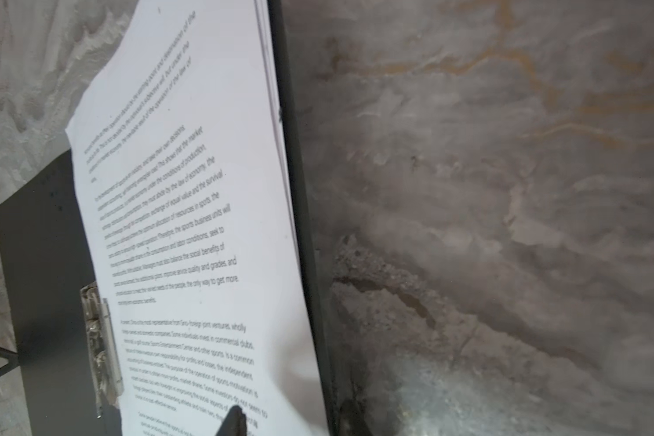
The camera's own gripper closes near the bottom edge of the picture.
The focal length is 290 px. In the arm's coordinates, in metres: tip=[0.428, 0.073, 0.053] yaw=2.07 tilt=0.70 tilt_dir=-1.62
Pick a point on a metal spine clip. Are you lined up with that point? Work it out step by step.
Metal spine clip: pixel (106, 372)
Where the gripper would land if lowered straight down: (336, 367)
Offset right in the picture ~ -0.181 m
Offset up in the picture ~ -0.050 m
Picture right, in the arm's axes = (cos(yaw), sin(yaw)) = (cos(2.07), sin(2.07)) = (-0.479, 0.878)
Picture up, in the arm's axes = (-sin(yaw), cos(yaw)) = (-0.878, -0.479)
Move = offset right * picture right + offset up * picture up = -0.181 * (-0.479, 0.878) + (-0.050) * (-0.878, -0.479) = (0.131, -0.135) m
Goal = tip + move = (0.428, 0.073) + (0.131, -0.135) = (0.559, -0.062) m
Distance to move = sqrt(0.131**2 + (-0.135)**2) = 0.188 m
Lined up (within 0.02 m)? 0.188 >= 0.02, so no
